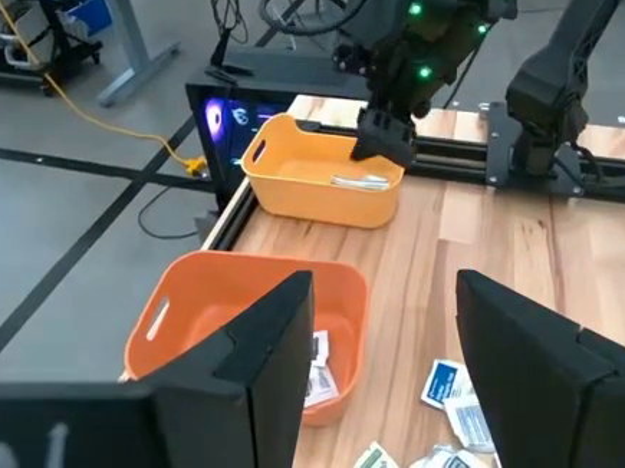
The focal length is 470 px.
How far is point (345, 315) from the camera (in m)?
0.49
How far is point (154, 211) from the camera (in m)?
1.88
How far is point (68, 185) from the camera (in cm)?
200.7
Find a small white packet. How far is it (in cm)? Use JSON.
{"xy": [448, 384], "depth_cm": 44.2}
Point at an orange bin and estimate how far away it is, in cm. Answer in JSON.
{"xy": [295, 158], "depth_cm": 68.6}
